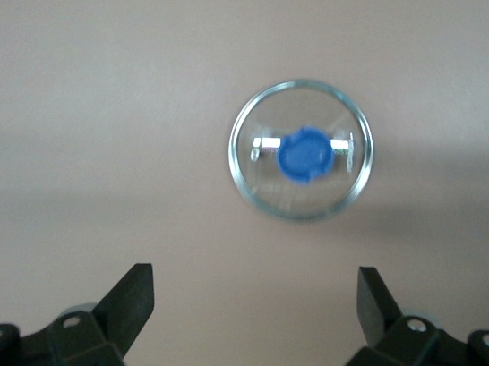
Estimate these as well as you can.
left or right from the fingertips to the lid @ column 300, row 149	Right.
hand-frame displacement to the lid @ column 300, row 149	3.4 cm to the right / 4.9 cm up / 21.1 cm forward.
